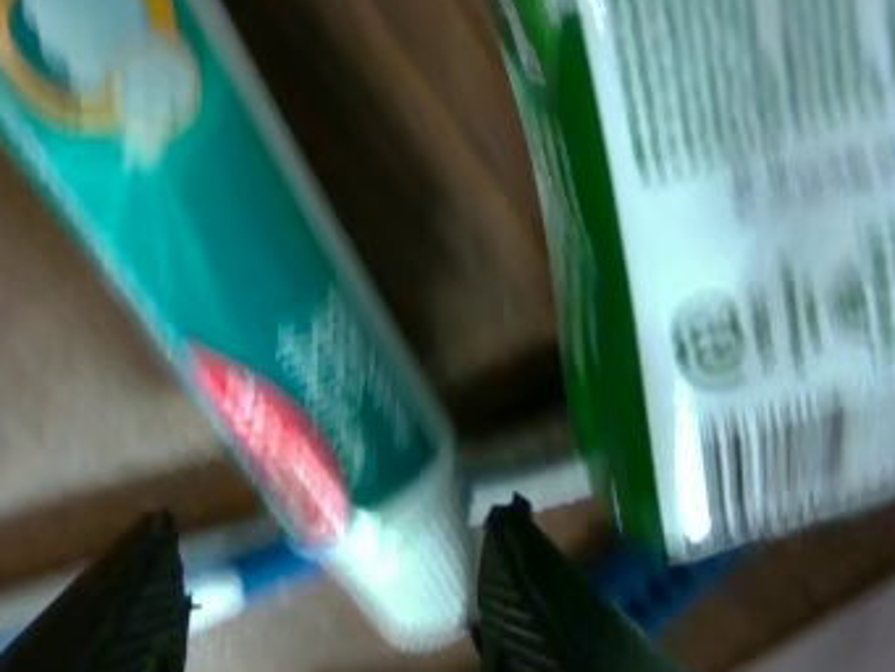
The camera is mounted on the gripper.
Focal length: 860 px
If I wanted my jaws lined up with the teal toothpaste tube at <153, 145>, how far would I slide sideways (centimetres)?
1.5 centimeters left
How far apart are the fingertips and the packet at <786, 171> (centimetres)?
6.1 centimeters
From what the wrist cam shows, up or down to be dead-on the teal toothpaste tube at <153, 145>?
Up
